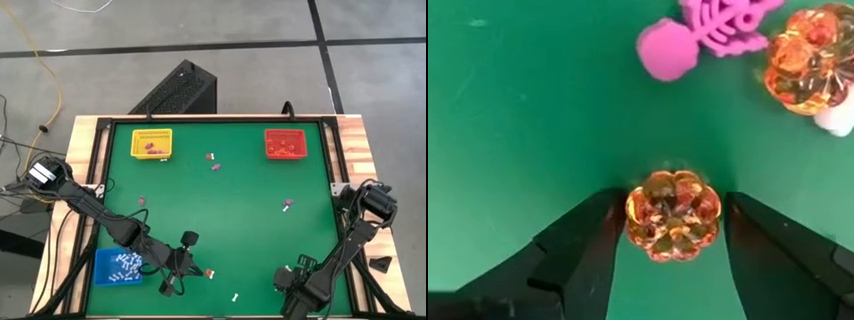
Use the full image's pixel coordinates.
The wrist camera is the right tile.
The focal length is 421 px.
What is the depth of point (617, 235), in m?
0.097
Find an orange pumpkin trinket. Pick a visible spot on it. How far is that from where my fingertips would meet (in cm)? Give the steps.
Where the fingertips would meet: pixel (675, 206), depth: about 10.9 cm
Orange pumpkin trinket: pixel (670, 217), depth: about 9.3 cm
Forward = object depth - fingertip depth = 9.3 - 10.9 = -1.6 cm
Right of the fingertips: about -0.3 cm
Down from the fingertips: about 0.0 cm
Total distance = sqrt(forward^2 + right^2 + down^2) = sqrt((-1.6)^2 + (-0.3)^2 + 0.0^2) = 1.6 cm
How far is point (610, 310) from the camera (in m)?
0.107
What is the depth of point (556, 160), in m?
0.092
